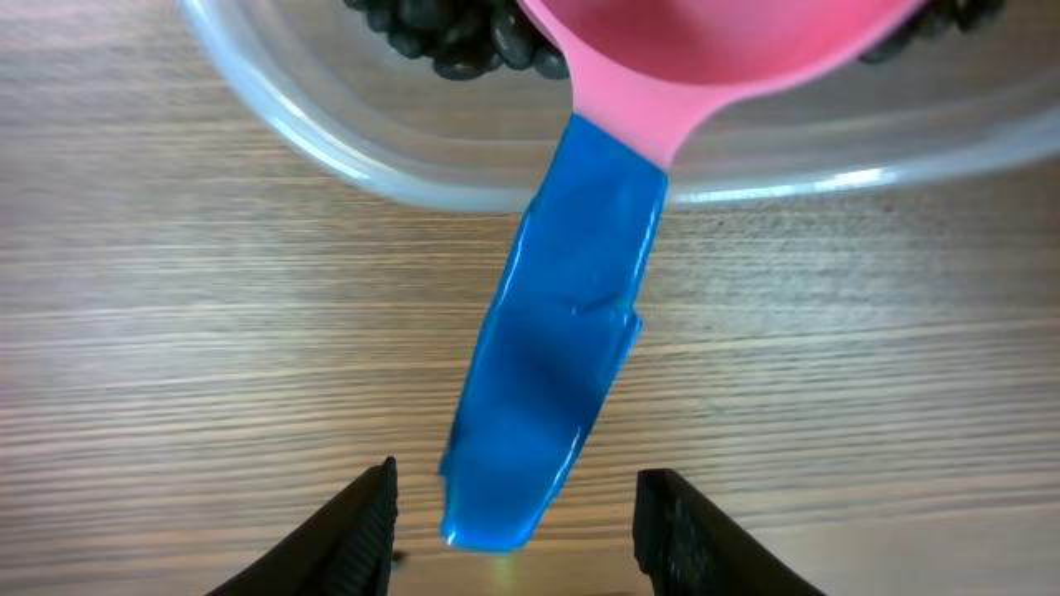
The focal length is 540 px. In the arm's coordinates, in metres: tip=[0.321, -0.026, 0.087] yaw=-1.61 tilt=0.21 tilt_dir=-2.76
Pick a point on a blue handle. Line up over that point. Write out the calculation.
Blue handle: at (560, 325)
Where the gripper would land: (522, 477)
Offset right in the picture ≈ 0.007 m
Offset up in the picture ≈ 0.027 m
Picture right, in the arm's axes = (cos(yaw), sin(yaw)) = (cos(-1.61), sin(-1.61)) = (-0.039, -0.999)
Picture up, in the arm's axes = (-sin(yaw), cos(yaw)) = (0.999, -0.039)
Move = offset right × picture right + offset up × picture up = 0.007 × (-0.039, -0.999) + 0.027 × (0.999, -0.039) = (0.027, -0.008) m
New position = tip + move = (0.321, -0.026) + (0.027, -0.008) = (0.348, -0.034) m
Distance to move = √(0.027² + (-0.008)²) = 0.028 m
Lined up already (within 0.02 m)? 0.028 ≥ 0.02, so no
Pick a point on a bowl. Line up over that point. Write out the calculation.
Bowl: at (948, 113)
Where the gripper would land: (522, 477)
Offset right in the picture ≈ 0.137 m
Offset up in the picture ≈ 0.035 m
Picture right, in the arm's axes = (cos(yaw), sin(yaw)) = (cos(-1.61), sin(-1.61)) = (-0.039, -0.999)
Picture up, in the arm's axes = (-sin(yaw), cos(yaw)) = (0.999, -0.039)
Move = offset right × picture right + offset up × picture up = 0.137 × (-0.039, -0.999) + 0.035 × (0.999, -0.039) = (0.030, -0.138) m
New position = tip + move = (0.321, -0.026) + (0.030, -0.138) = (0.351, -0.164) m
Distance to move = √(0.030² + (-0.138)²) = 0.141 m
Lined up already (within 0.02 m)? 0.141 ≥ 0.02, so no
